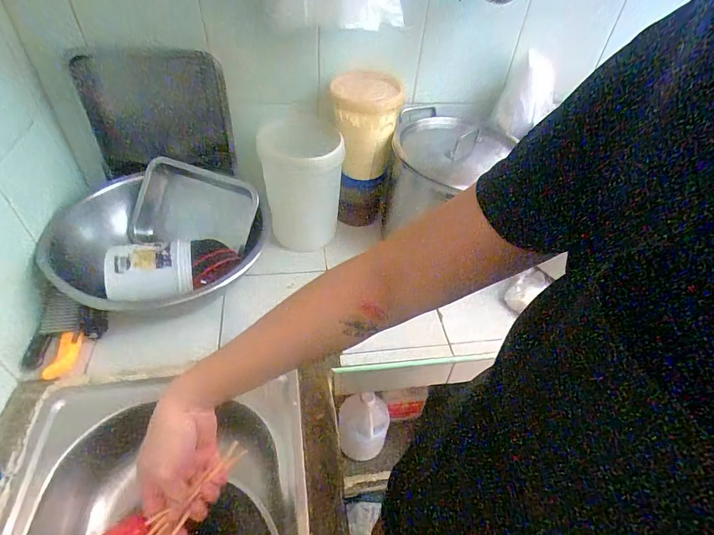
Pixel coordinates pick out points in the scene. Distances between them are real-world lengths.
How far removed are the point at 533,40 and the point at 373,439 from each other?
42.52 inches

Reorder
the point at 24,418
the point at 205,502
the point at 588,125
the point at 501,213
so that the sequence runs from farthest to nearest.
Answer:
the point at 24,418, the point at 205,502, the point at 501,213, the point at 588,125

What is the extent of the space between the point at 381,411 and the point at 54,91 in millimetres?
1087

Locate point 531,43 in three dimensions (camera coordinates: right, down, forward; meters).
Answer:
(0.352, -0.452, 0.826)

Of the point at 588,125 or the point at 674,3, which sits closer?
the point at 588,125

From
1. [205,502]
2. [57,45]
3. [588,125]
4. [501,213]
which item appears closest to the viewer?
[588,125]

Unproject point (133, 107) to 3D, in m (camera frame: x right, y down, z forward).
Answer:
(-0.452, -0.325, 0.828)

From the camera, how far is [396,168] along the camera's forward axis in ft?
2.773

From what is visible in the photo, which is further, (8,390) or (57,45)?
(57,45)

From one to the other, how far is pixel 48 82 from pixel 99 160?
0.170 m

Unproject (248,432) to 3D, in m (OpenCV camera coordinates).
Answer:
(-0.165, 0.252, 0.623)

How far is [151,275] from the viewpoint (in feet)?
2.155

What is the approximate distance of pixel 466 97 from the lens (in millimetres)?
900

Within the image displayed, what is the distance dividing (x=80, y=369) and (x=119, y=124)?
20.17 inches

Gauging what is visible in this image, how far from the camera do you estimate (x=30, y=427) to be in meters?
0.592

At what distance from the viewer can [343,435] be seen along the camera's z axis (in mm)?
1174

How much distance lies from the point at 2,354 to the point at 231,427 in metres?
0.353

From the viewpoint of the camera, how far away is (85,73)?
75.3 centimetres

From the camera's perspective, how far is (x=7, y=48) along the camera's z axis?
682 mm

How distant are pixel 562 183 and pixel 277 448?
1.765 ft

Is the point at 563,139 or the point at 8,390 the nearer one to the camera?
the point at 563,139

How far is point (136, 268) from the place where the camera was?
0.646 metres

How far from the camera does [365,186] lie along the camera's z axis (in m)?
0.872
